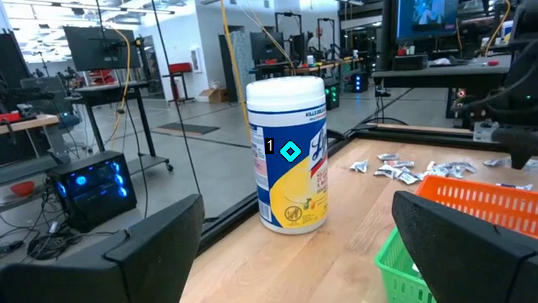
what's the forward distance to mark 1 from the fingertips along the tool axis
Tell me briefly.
Around 21.4 centimetres forward.
